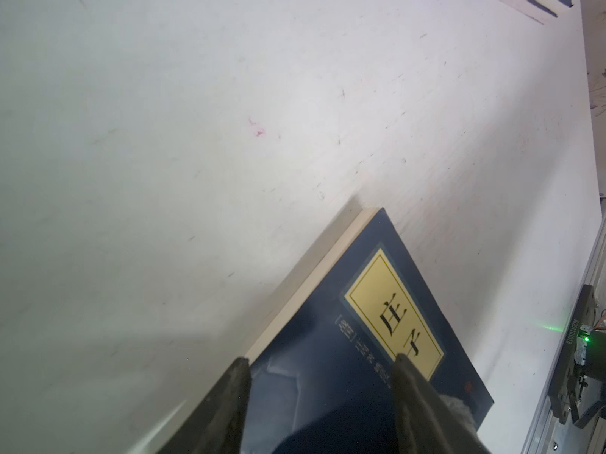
For the dark-blue book at (317, 326) versus the yellow title label at (392, 310), the deeper object is the yellow title label.
The segment joining the yellow title label at (392, 310) and the dark-blue book at (317, 326) has a length of 0.046m.
Pixel (515, 239) lies at a distance from pixel (203, 142) of about 0.285m.
The straight-line distance between pixel (480, 333) and pixel (544, 117) is 0.239m.
The range from the camera to pixel (515, 239) is 0.234m.
Between pixel (234, 422) and pixel (544, 117), the more distant from the lens is pixel (544, 117).
